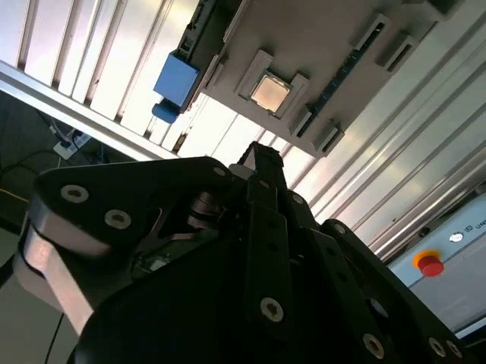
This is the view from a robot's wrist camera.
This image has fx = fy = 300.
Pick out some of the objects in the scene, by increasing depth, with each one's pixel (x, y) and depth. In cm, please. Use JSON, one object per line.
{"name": "blue plastic block", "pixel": [176, 79], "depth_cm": 18.7}
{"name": "blue plastic block", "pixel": [163, 111], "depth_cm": 19.6}
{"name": "red emergency stop button", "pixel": [430, 266], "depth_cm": 39.5}

